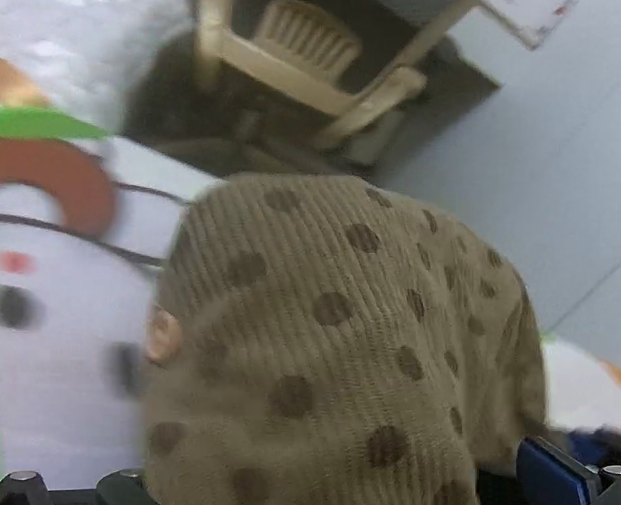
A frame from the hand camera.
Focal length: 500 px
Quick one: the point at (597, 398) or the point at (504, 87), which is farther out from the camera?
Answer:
the point at (504, 87)
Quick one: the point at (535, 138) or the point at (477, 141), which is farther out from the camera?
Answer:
the point at (477, 141)
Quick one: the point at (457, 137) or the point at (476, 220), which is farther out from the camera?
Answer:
the point at (457, 137)
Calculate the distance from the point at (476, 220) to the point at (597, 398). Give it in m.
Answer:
1.06 m
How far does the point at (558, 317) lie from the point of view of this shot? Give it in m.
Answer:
0.99 m
